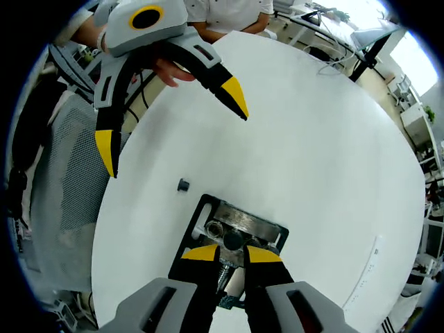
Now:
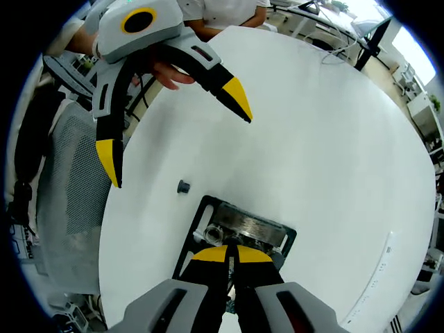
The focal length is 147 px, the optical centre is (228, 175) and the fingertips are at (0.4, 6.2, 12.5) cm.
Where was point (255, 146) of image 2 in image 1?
[251, 147]
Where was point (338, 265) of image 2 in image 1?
[330, 264]
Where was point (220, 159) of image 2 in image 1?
[218, 159]
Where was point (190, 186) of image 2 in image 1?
[190, 184]
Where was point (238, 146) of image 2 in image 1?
[235, 146]
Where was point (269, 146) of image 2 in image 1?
[264, 147]
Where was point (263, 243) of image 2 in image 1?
[260, 239]
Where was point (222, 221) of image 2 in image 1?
[222, 218]
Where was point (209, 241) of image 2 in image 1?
[210, 236]
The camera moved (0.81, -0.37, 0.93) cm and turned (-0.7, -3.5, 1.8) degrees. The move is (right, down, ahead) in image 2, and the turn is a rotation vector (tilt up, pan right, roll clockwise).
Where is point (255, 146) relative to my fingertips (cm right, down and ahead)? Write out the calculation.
Match in image 1: (251, 147)
Lens distortion: small
Corrected for the turn = (251, 147) rotated by (0.7, 3.5, -1.8) degrees = (259, 144)
Disparity in x = 259 - 255 = 4 px, too small to triangulate
Depth by eye: about 20.8 cm
Right of the camera = (x - centre x) * depth / focal length = (255 - 228) * 20.8 / 147 = 3.8 cm
Down from the camera = (y - centre y) * depth / focal length = (146 - 175) * 20.8 / 147 = -4.1 cm
From the fingertips = (right, down, depth) - fingertips = (3.8, -4.1, 20.8) - (0.4, 6.2, 12.5) = (3.4, -10.3, 8.3) cm
Between the fingers? no
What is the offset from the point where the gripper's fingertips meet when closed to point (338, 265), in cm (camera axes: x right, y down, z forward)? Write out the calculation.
Match in image 1: (330, 264)
Lens distortion: too large to triangulate
Depth by eye: about 16.1 cm
Right of the camera: about 18.7 cm
Down from the camera: about 15.2 cm
From the fingertips = (right, down, depth) - fingertips = (18.7, 15.2, 16.1) - (0.4, 6.2, 12.5) = (18.3, 9.0, 3.6) cm
Between the fingers? no
